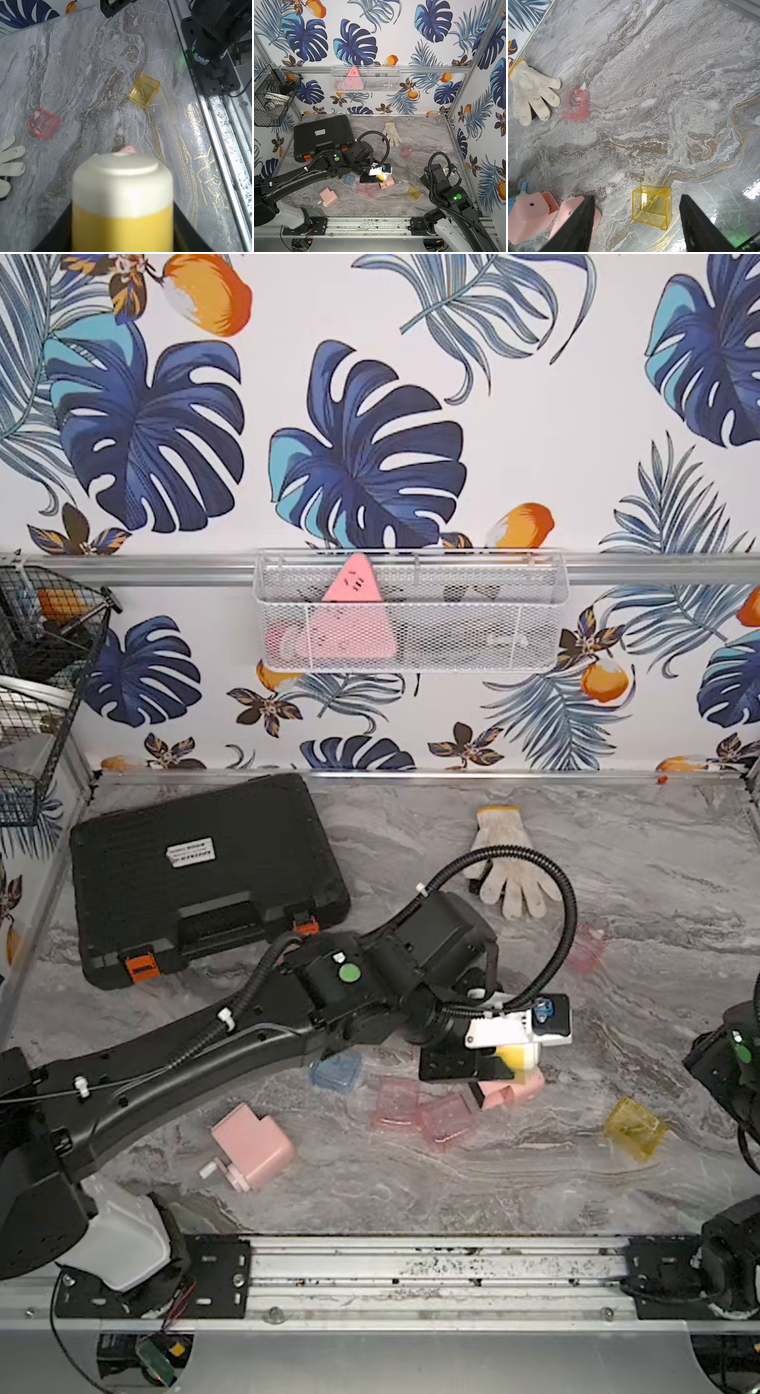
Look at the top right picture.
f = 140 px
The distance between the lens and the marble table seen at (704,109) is 24.0 centimeters.
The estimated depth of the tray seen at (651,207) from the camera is 25.2 centimeters.
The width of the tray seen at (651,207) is 7.3 centimeters.
